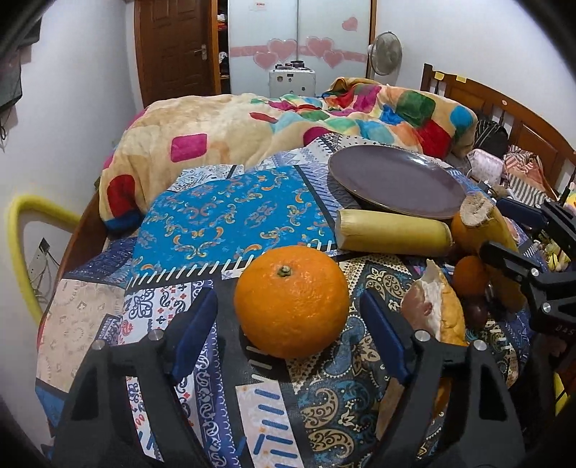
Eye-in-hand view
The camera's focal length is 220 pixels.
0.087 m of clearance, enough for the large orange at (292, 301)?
Yep.
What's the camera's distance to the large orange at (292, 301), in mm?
Around 98 mm.
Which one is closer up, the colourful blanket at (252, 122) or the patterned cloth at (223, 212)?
The patterned cloth.
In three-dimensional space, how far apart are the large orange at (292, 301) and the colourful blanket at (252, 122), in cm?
Around 51.5 cm.
